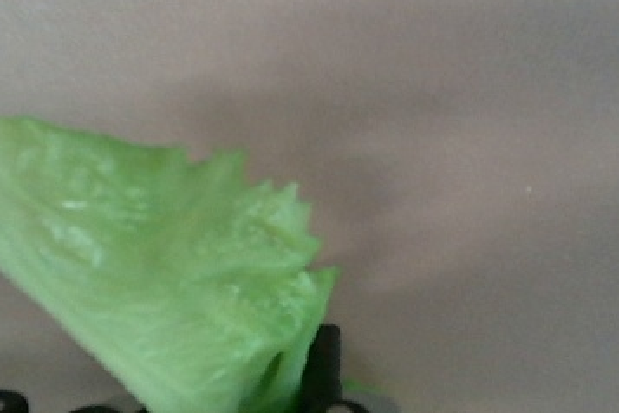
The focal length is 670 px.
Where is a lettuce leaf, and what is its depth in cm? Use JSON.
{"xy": [169, 262], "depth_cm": 13.0}
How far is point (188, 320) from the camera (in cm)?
12.7
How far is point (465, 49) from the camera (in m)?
0.15
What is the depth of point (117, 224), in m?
0.13
